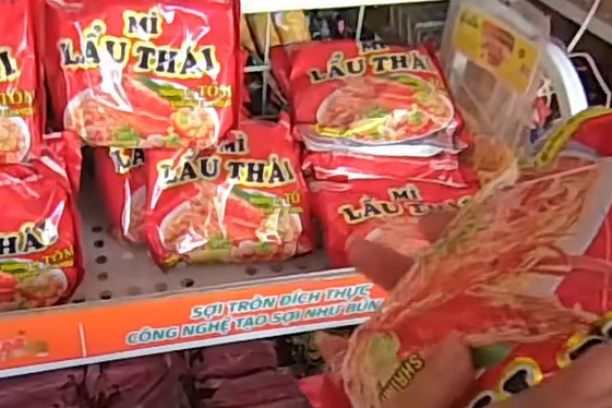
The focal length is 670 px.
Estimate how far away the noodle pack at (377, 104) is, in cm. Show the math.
Endpoints: (286, 97), (451, 97)
Actual span ~ 13.5 cm
Span in pixels = 451 - 286 = 165 px
Distance = focal length * actual span / span in pixels = 670 * 13.5 / 165 = 54.8 cm
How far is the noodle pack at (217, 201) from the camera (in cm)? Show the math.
Endpoints: (144, 193), (308, 193)
Actual span ~ 12.3 cm
Span in pixels = 308 - 144 = 164 px
Distance = focal length * actual span / span in pixels = 670 * 12.3 / 164 = 50.2 cm
